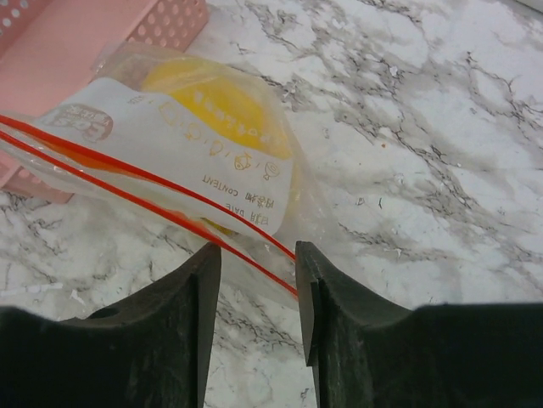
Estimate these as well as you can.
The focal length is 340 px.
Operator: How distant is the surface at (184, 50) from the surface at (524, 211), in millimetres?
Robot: 389 millimetres.
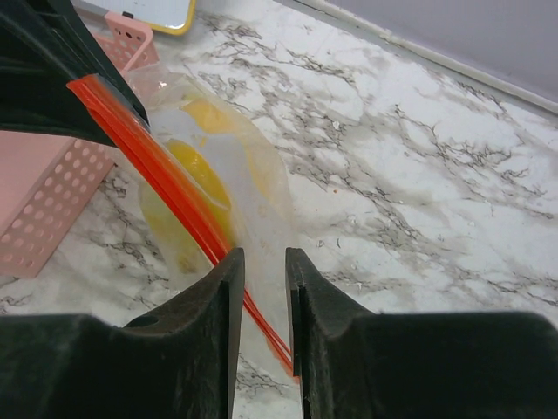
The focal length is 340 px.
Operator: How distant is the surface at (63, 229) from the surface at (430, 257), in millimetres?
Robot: 388 millimetres.
